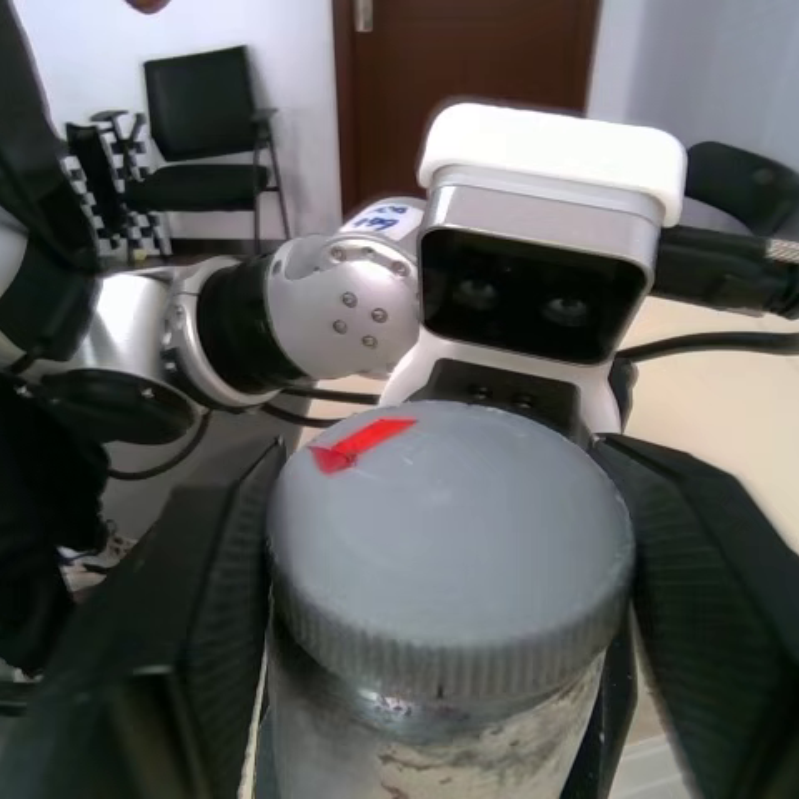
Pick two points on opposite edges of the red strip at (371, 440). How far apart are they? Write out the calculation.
True size ≈ 1.5 cm
Edge pixels: (316, 462), (412, 424)
Size in pixels = √((412 − 316)² + (462 − 424)²) = 103 px
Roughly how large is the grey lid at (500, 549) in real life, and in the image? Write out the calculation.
True size ≈ 4.3 cm
Edge pixels: (272, 549), (633, 549)
Size in pixels = 633 − 272 = 361 px
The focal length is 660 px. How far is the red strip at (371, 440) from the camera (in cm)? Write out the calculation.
Depth = focal length × true size / size in pixels = 660 × 1.5 / 103 = 9.6 cm
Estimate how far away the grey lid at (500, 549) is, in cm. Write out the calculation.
Depth = focal length × true size / size in pixels = 660 × 4.3 / 361 = 7.9 cm
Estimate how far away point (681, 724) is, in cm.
7.0
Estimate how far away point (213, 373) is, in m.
0.275
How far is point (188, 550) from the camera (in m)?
0.067
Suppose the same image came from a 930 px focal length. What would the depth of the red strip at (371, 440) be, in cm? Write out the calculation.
Depth = focal length × true size / size in pixels = 930 × 1.5 / 103 = 13.5 cm
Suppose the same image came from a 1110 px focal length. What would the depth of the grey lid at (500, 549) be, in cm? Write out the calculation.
Depth = focal length × true size / size in pixels = 1110 × 4.3 / 361 = 13.2 cm
